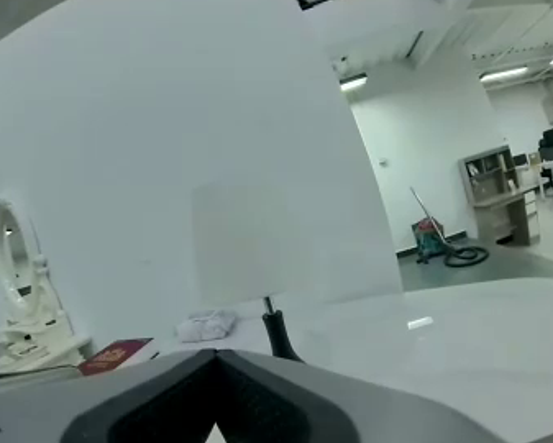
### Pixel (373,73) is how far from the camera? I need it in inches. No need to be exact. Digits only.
123

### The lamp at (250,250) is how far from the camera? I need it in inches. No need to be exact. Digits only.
12

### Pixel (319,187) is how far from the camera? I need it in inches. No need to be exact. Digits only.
27

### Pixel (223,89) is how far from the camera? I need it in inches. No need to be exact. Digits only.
28

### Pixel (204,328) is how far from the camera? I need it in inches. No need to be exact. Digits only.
25

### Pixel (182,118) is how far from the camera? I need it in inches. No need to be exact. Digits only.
29

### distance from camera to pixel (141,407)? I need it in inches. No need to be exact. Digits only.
2

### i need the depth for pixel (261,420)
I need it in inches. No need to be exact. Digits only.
3

